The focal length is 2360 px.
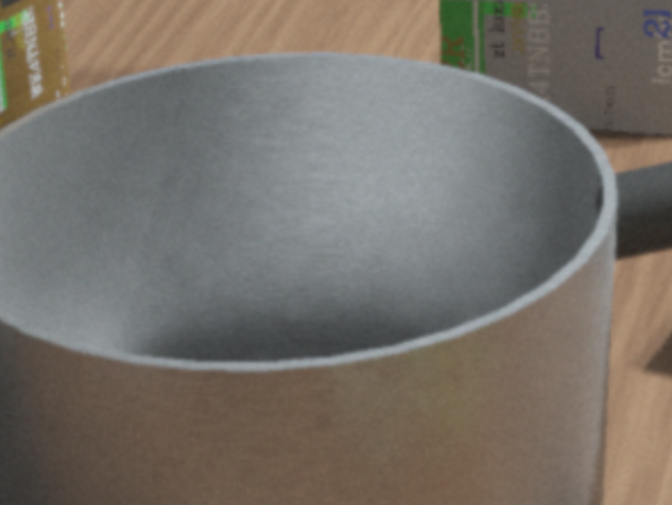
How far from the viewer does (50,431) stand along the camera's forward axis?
1.781 ft

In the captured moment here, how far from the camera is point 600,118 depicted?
2.698 feet

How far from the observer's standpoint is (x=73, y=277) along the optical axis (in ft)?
2.167

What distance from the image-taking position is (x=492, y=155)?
647 mm

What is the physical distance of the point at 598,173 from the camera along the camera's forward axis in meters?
0.593

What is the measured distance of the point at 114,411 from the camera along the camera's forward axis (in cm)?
52.8

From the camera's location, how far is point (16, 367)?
1.776ft

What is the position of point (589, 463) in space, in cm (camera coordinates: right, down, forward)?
(6.3, 5.2, 58.6)

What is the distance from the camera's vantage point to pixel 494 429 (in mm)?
542

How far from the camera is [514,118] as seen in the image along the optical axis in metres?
0.635
